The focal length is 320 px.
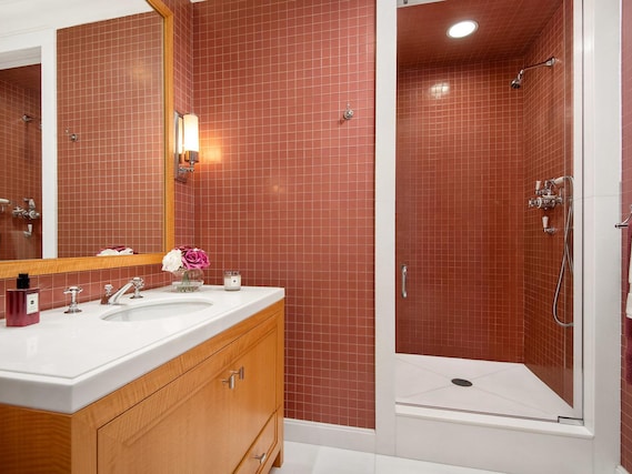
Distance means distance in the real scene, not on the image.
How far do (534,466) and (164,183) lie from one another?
2219mm

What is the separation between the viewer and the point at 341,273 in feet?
5.56

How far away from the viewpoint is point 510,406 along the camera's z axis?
1.70 m

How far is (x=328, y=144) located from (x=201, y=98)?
0.82 meters

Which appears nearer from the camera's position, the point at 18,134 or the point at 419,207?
the point at 18,134

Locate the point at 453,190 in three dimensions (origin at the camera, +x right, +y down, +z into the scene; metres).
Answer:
(1.04, -0.35, 2.44)

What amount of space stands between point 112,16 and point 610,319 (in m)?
2.54

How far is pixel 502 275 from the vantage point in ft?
7.86

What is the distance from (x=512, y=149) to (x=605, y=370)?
1.53m

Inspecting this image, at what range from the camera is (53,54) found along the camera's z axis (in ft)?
3.56

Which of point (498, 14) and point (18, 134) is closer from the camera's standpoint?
point (18, 134)

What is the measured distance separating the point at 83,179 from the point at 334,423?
1.62 metres

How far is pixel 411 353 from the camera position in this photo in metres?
2.37

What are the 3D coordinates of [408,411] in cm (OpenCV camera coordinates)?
(46, 88, 162)

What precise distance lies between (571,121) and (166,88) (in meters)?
2.09

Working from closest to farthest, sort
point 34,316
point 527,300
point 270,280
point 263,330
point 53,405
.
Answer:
point 53,405 < point 34,316 < point 263,330 < point 270,280 < point 527,300

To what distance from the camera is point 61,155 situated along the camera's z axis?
1.11m

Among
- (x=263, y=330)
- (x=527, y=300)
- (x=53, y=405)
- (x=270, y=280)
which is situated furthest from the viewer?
(x=527, y=300)

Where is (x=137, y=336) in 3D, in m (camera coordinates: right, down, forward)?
(-0.41, 0.23, 0.74)

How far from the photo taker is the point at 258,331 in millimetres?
1250

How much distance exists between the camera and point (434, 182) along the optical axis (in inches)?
95.4

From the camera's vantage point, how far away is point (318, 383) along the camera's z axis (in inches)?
67.3

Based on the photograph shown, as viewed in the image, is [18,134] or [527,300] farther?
[527,300]
